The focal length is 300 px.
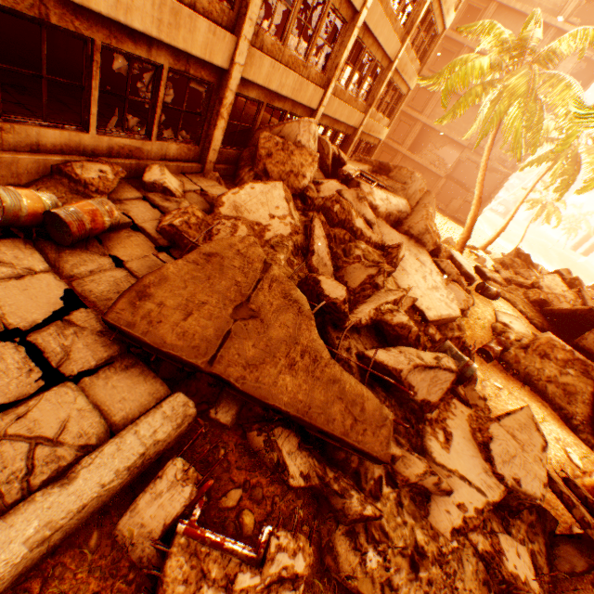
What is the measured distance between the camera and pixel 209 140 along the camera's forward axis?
818cm

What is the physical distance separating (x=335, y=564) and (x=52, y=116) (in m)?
9.94

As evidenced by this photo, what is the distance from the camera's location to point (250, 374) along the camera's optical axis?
3.61 meters

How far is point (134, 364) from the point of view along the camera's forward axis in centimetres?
364

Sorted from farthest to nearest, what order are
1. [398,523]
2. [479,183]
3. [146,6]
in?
[479,183] > [146,6] > [398,523]

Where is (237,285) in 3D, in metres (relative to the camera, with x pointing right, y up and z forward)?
(-0.83, 0.16, 4.11)

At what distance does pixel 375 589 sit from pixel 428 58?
22793 mm

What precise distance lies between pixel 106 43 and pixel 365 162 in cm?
1132

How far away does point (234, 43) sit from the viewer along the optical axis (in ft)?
22.7

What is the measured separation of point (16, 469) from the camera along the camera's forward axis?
2441mm

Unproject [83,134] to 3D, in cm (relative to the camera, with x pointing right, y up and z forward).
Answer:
(-414, 316, 575)

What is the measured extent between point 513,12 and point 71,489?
38.0 m

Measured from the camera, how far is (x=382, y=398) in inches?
194

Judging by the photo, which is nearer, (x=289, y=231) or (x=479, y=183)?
(x=289, y=231)

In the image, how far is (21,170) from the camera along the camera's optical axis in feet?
17.2

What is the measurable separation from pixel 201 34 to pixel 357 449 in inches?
326

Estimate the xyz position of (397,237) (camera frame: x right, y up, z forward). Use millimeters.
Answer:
(3499, 2080, 10320)

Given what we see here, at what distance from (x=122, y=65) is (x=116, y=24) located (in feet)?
31.2

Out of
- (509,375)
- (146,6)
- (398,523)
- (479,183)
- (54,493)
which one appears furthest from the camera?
(479,183)

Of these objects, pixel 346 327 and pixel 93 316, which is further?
pixel 346 327

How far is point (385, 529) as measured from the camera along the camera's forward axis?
3.88 m

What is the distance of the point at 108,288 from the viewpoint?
4500 mm

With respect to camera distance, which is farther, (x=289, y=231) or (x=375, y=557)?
(x=289, y=231)
